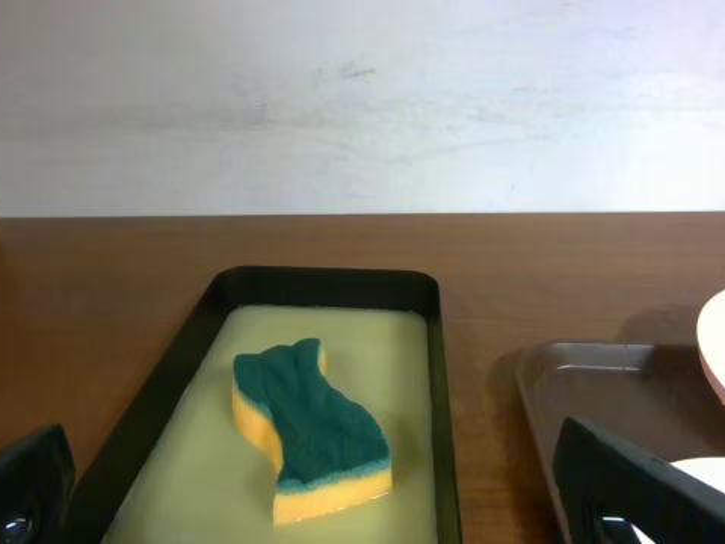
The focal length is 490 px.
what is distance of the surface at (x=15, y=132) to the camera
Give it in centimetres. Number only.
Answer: 60.2
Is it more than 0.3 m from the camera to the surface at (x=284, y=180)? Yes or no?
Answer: yes
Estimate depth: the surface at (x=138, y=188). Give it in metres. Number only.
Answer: 0.634
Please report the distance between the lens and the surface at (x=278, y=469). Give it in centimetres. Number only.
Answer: 28.3
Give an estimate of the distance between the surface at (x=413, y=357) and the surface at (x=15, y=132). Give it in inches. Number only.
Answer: 23.5
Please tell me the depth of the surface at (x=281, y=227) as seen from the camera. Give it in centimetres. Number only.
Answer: 60.5
